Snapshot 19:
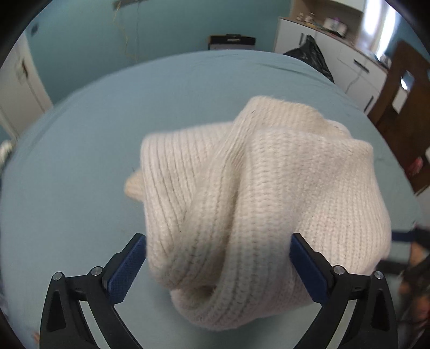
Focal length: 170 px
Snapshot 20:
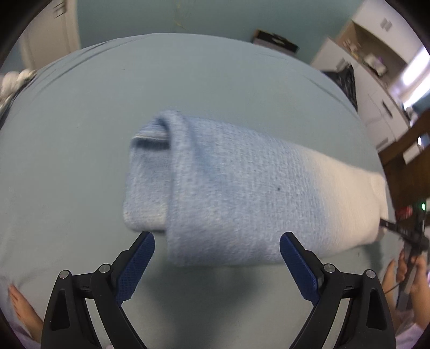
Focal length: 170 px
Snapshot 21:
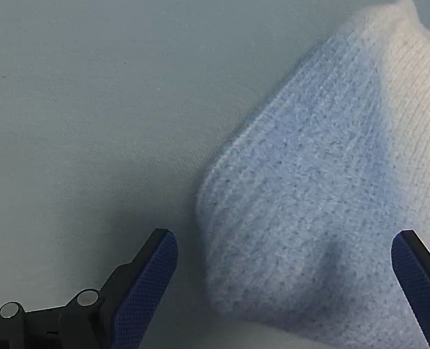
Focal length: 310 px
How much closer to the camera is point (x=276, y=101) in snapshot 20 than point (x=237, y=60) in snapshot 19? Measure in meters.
0.159m

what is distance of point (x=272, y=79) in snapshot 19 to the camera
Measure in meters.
Roughly 0.474m

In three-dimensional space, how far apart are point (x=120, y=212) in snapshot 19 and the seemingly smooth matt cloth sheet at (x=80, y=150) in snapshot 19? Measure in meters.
Roughly 0.231m

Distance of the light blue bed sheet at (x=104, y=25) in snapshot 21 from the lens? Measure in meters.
Roughly 0.221m

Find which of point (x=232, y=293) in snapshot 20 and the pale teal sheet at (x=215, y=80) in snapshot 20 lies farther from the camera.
The pale teal sheet at (x=215, y=80) in snapshot 20

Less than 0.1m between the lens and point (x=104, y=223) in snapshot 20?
No

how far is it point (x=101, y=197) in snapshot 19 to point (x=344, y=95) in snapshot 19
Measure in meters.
Roughly 0.985m

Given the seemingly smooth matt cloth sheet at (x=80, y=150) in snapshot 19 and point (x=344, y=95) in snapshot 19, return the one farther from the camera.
Point (x=344, y=95) in snapshot 19

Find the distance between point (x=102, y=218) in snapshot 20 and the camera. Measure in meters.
Roughly 0.208m

